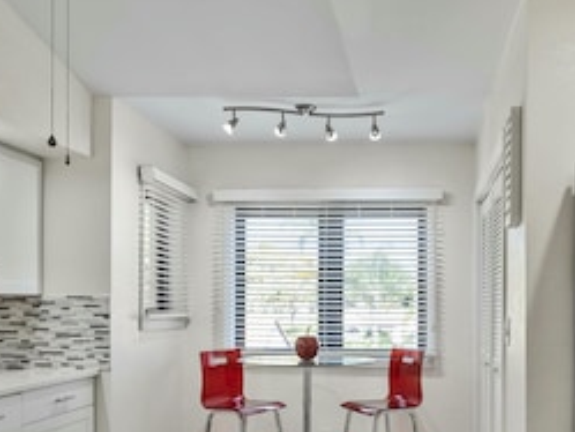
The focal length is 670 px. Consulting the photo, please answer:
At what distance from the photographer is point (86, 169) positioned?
4.17m

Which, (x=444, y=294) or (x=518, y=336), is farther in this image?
(x=444, y=294)

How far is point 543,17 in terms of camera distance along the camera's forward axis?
2450mm

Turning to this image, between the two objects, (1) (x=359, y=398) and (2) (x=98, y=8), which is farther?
(1) (x=359, y=398)

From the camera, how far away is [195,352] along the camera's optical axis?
5131mm

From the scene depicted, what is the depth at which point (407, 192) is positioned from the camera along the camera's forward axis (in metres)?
4.95

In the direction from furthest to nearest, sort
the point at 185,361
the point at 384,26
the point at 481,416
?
1. the point at 185,361
2. the point at 481,416
3. the point at 384,26

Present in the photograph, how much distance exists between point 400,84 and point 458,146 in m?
1.49

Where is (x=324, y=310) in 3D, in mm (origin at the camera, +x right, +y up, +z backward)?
(296, -727, -5086)

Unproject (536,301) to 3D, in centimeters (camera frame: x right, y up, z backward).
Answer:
(93, -32, -237)

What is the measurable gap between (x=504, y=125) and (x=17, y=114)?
2.34 meters

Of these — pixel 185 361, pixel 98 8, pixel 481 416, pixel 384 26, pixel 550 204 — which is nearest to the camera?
pixel 550 204

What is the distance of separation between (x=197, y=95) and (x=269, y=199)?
52.1 inches

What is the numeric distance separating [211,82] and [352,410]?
217cm

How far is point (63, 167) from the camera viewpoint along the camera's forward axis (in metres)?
4.18

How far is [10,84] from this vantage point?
142 inches

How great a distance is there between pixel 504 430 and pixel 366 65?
1.92m

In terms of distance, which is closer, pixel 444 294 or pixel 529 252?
pixel 529 252

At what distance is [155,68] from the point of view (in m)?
3.84

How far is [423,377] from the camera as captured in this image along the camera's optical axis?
478cm

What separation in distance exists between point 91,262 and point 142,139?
3.03 ft

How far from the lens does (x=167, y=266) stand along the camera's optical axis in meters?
4.84

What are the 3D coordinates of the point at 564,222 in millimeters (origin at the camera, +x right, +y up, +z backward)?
(1028, -21, -2367)
